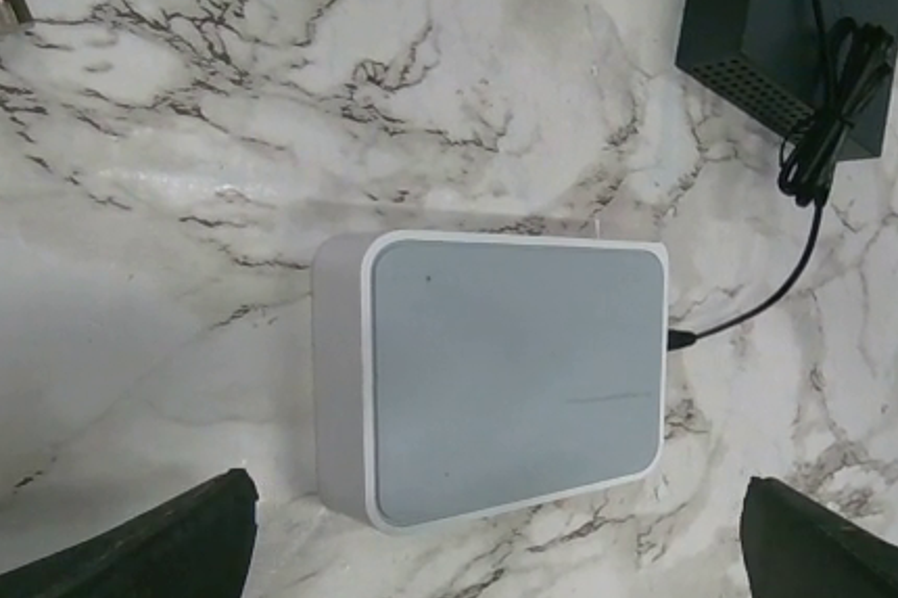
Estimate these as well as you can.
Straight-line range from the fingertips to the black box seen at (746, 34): 17.9 centimetres.
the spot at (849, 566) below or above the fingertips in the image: Below.
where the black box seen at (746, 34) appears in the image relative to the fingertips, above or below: Above.
